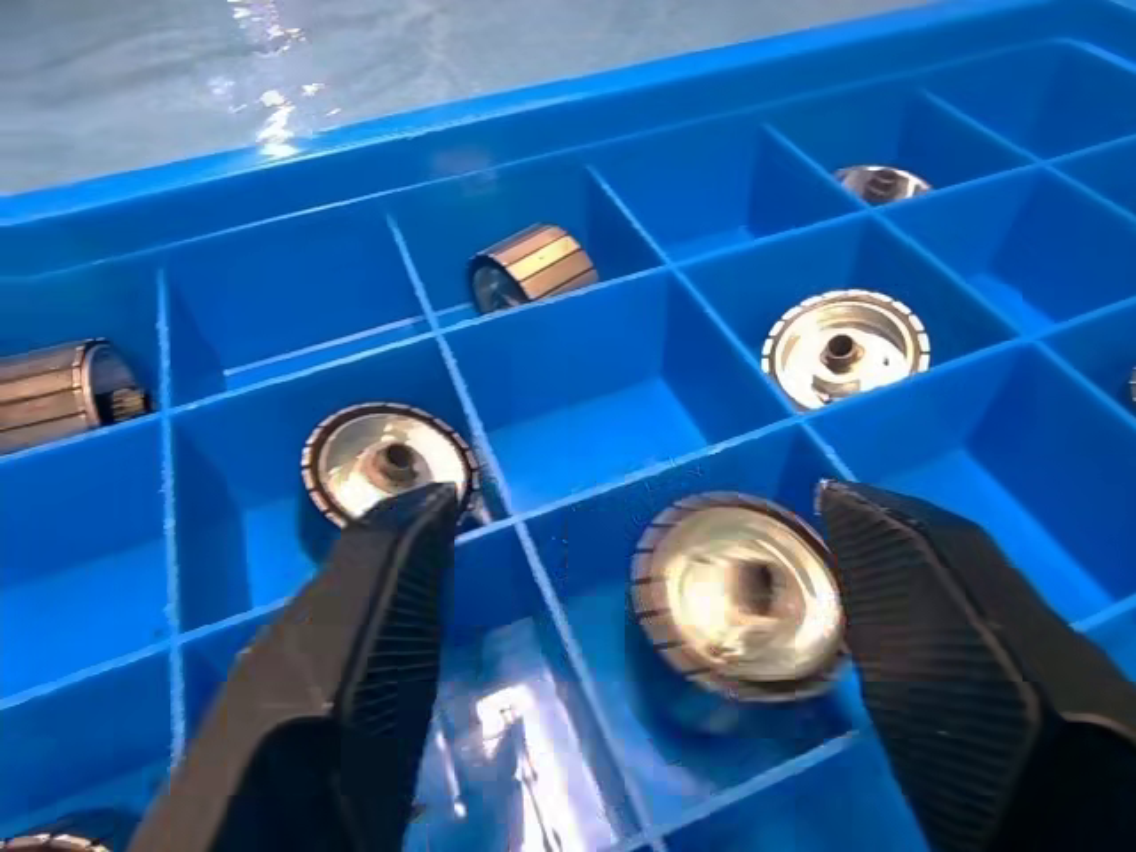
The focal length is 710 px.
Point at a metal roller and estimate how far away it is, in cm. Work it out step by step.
Location: (535, 265)
Endpoints: (471, 280), (582, 250)
Span in pixels = √((582 - 471)² + (280 - 250)²) = 115 px
Actual span ≈ 3.0 cm
Distance from the camera = focal length × actual span / span in pixels = 710 × 3.0 / 115 = 18.5 cm
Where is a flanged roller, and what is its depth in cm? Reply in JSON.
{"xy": [842, 345], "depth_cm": 15.9}
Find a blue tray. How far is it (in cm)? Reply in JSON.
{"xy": [641, 386], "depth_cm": 18.4}
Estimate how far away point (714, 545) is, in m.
0.125
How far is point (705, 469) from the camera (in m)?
0.133
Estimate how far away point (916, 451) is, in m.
0.160
